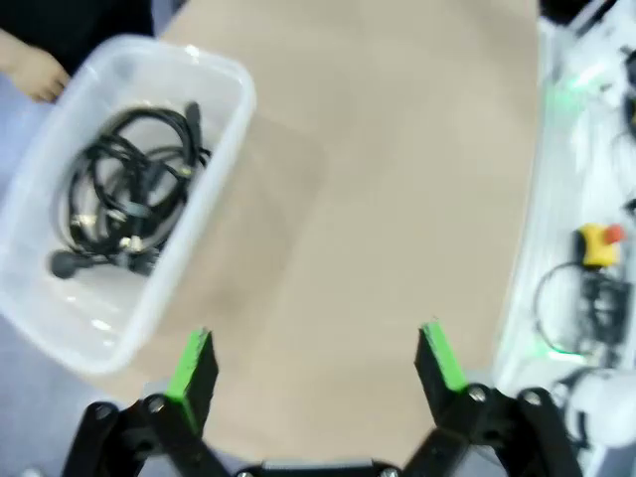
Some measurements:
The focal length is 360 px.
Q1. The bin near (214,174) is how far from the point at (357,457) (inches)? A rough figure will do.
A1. 14 inches.

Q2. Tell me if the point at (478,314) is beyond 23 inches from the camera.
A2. No.

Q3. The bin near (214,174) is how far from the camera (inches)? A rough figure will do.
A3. 12 inches.

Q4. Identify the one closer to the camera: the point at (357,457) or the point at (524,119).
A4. The point at (357,457).

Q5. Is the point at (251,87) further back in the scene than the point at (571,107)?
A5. No.

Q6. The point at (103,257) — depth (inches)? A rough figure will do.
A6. 13 inches.

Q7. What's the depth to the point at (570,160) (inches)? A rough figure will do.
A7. 26 inches.

